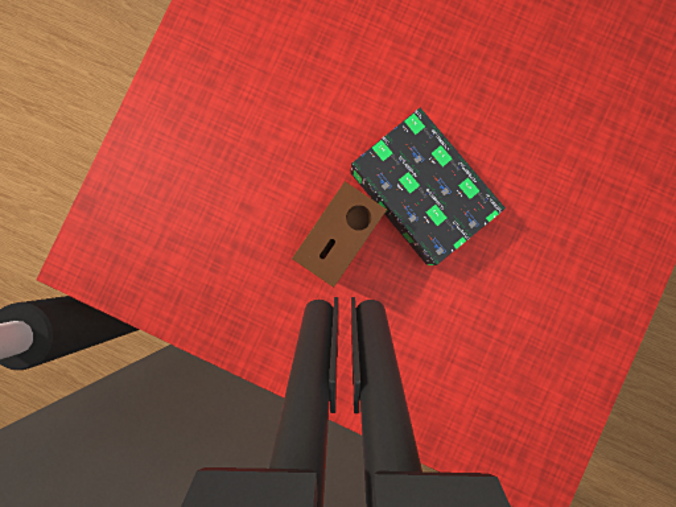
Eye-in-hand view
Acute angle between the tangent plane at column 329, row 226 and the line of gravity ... 90 deg
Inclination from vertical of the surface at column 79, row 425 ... 0 deg
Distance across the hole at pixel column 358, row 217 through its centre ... 2.9 cm
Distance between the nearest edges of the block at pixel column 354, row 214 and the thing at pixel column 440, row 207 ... 1.1 cm
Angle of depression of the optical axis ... 89 deg
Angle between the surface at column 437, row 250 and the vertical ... 90 deg
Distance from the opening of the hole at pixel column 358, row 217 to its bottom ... 2.4 cm
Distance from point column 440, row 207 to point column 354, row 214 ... 10.7 cm
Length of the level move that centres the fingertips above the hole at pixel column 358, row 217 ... 7.1 cm
